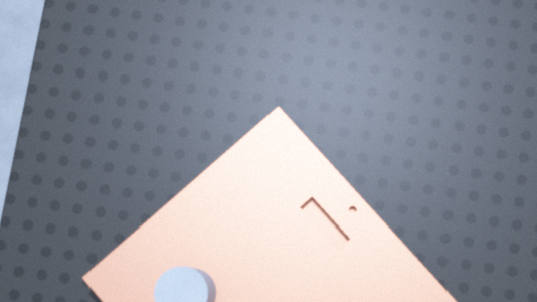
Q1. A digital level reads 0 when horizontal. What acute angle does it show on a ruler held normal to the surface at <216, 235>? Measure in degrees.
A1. approximately 90 degrees

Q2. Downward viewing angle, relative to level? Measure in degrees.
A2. approximately 80 degrees

